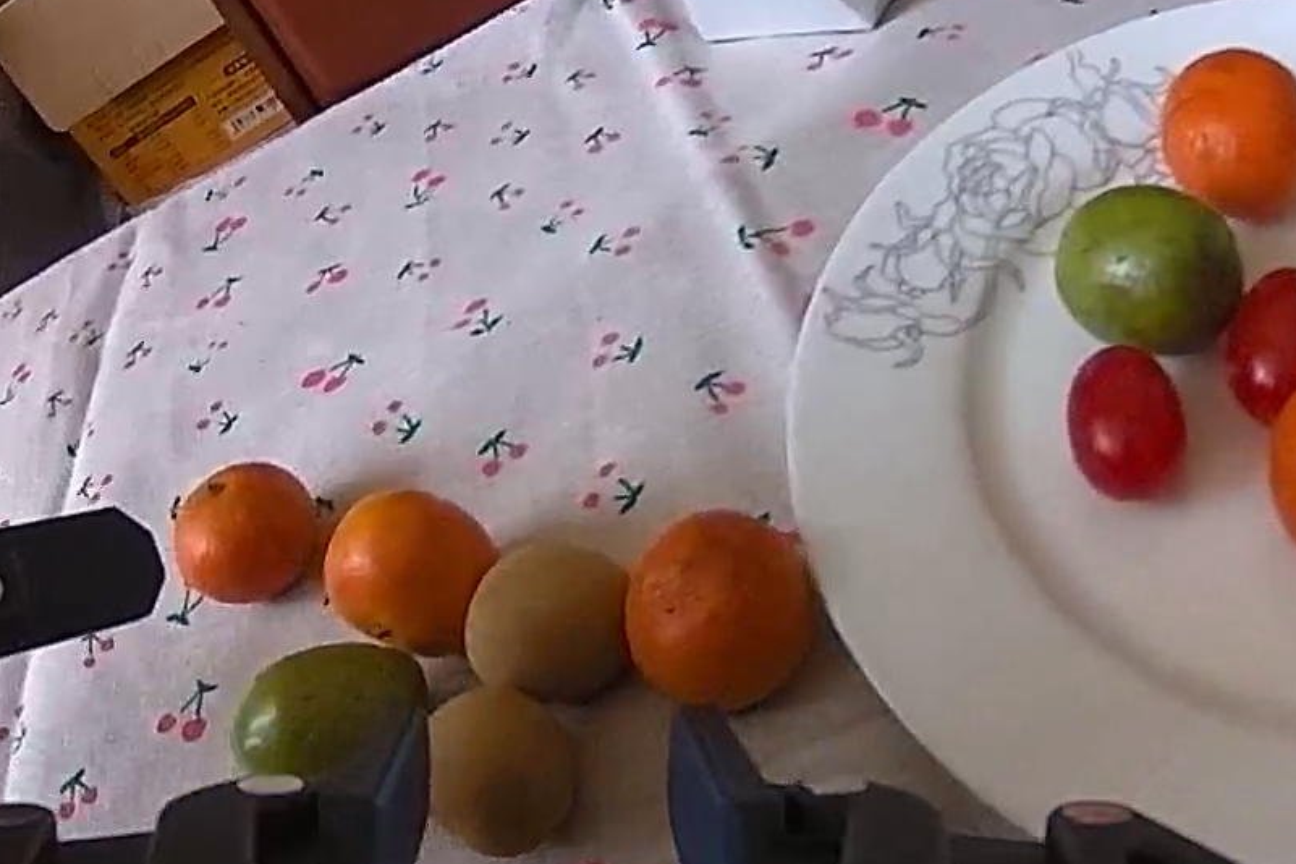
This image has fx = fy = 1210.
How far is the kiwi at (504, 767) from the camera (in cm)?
19.2
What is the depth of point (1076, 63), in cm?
23.1
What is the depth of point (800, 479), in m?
0.20
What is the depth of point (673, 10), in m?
0.36
